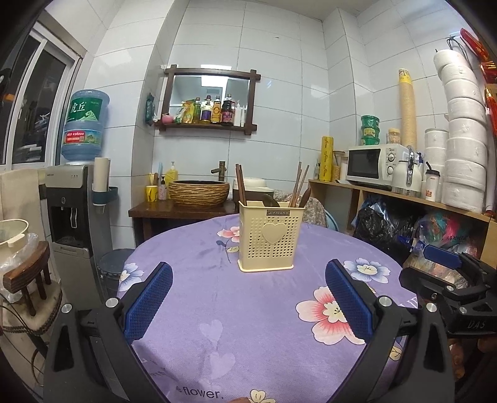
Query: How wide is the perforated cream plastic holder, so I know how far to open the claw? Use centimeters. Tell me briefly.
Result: About 13.4 cm across.
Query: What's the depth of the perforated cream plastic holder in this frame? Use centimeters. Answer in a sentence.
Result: I'd say 41.3 cm.
